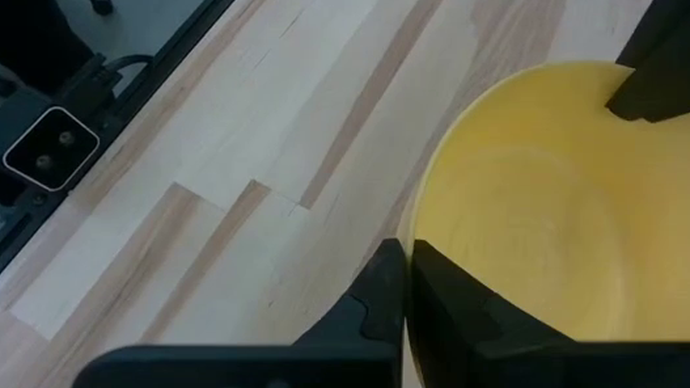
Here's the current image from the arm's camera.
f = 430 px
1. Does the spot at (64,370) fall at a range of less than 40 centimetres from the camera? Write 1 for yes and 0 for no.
1
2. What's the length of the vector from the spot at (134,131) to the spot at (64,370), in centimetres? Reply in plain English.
Between the spot at (134,131) and the spot at (64,370), the distance is 14.8 centimetres.
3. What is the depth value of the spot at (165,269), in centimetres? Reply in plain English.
The range from the camera to the spot at (165,269) is 25.9 centimetres.
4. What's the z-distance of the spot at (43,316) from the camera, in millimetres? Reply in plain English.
The estimated depth of the spot at (43,316) from the camera is 253 millimetres.
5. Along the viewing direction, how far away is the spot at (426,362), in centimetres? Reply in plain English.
The spot at (426,362) sits 8.6 centimetres from the camera.
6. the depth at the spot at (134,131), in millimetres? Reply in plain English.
The spot at (134,131) appears at a camera distance of 293 millimetres.
